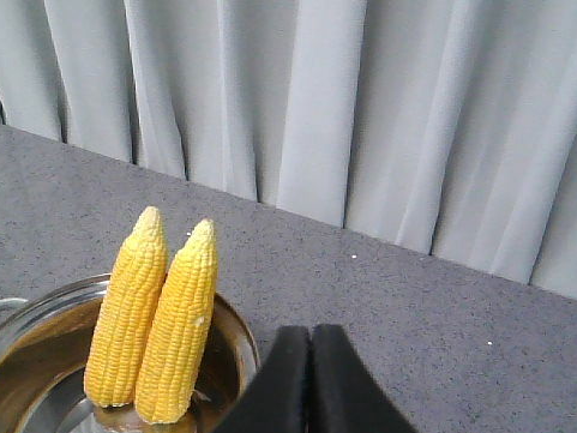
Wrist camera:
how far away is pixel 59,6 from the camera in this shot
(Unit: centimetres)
The depth is 78.0 centimetres.
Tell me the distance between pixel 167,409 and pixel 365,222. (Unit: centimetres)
That's roughly 40.5 centimetres.
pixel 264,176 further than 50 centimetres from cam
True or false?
True.
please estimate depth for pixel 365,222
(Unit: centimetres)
The depth is 81.2 centimetres.
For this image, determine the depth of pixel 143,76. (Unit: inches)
About 31.2 inches.
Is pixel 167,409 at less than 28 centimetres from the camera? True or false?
False.
